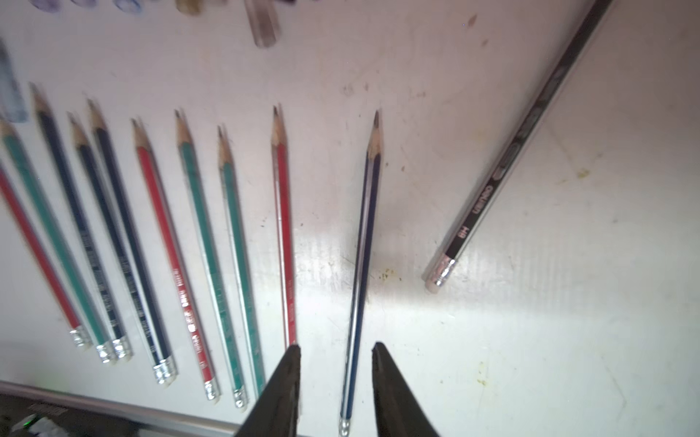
Aiming the tool tip at the blue pencil located at 364,246 without moving forward requires 12 mm to the right and 17 mm up.
The remaining forward travel before the fingers are even with the blue pencil located at 364,246 is 48 mm.
